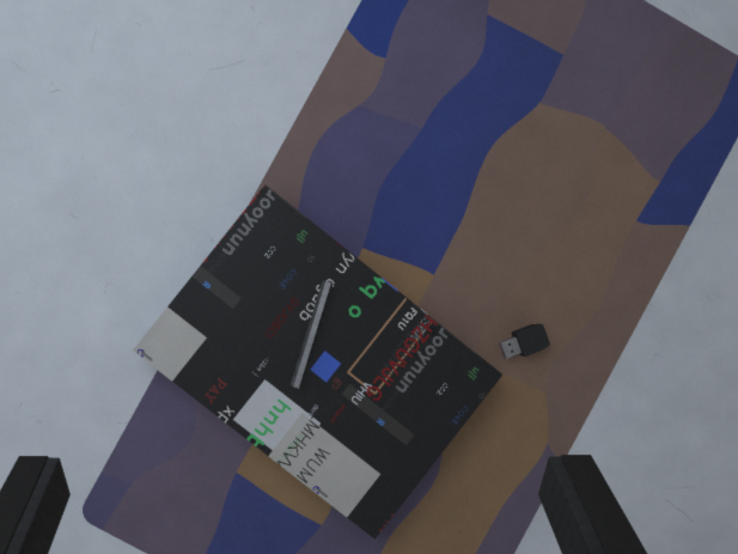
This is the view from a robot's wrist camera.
1. is the plug seen at (x=525, y=341) more right than the gripper fingers
Return a boolean.
true
2. Give the lateral move that would center the gripper on the driver bit seen at (x=311, y=334). Roughly is fine.
10 mm right
3. In the photo, does the book seen at (x=355, y=373) appear to the left of the hand? Return a boolean.
false
